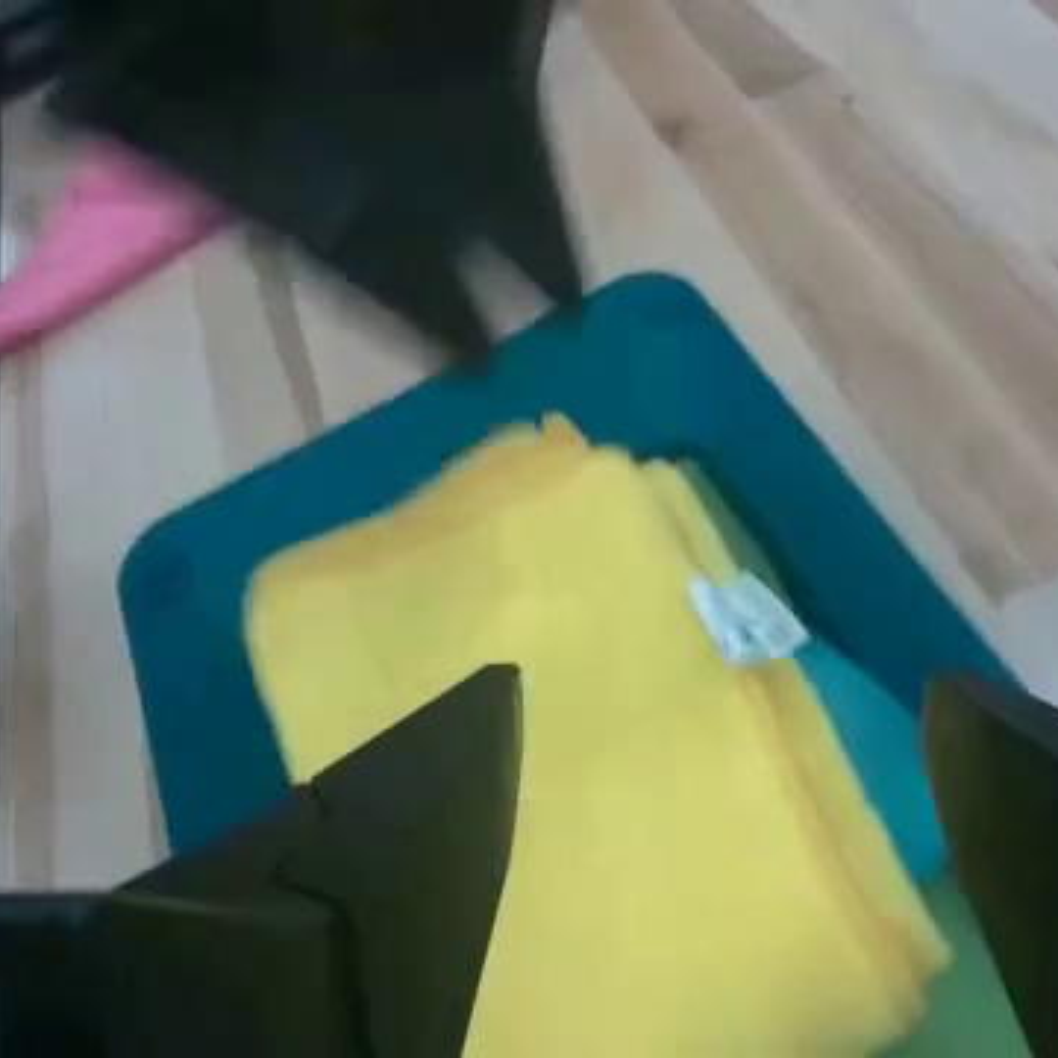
Question: Before the grasp: does the white tag at (756, 630) fit within a 40 millimetres grip aperture?
Answer: yes

Question: Find the depth of the pink cloth at (130, 218). [mm] A rough figure will do. Digits only.
Answer: 459

Question: distance camera the white tag at (756, 630)
[mm] A rough figure will do. Digits only.
Answer: 202

